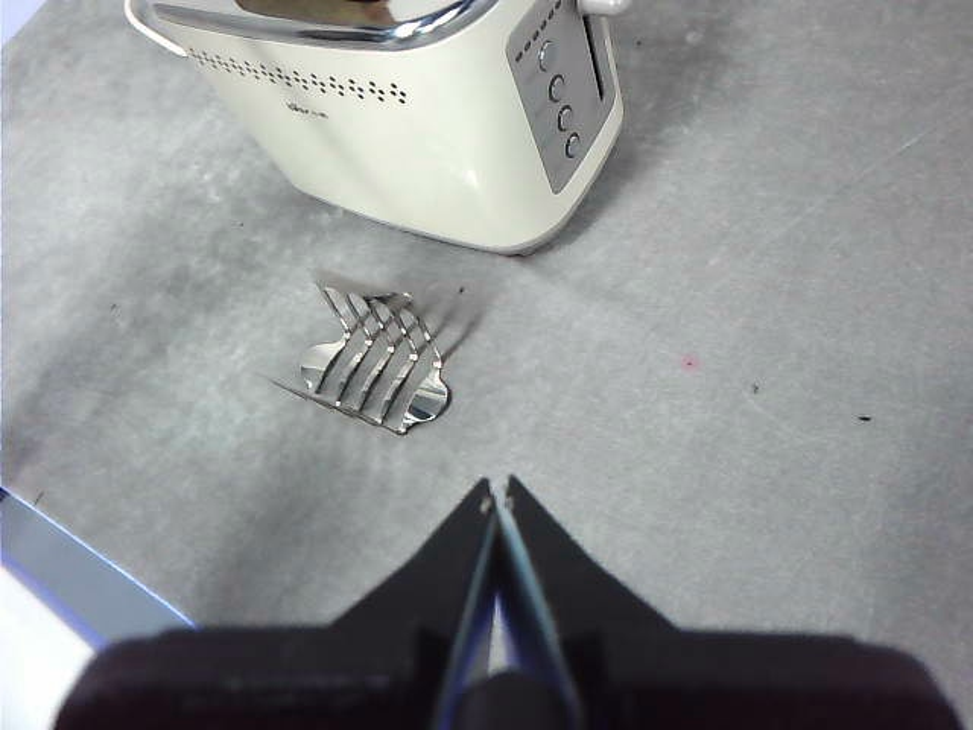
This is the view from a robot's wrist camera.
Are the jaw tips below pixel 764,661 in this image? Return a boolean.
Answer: False.
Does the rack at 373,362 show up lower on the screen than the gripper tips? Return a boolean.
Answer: False.
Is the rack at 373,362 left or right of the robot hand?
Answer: Left.
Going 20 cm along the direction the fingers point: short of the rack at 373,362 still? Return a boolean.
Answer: True
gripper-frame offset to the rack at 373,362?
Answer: Left 8.2 cm, down 8.9 cm, forward 31.2 cm.
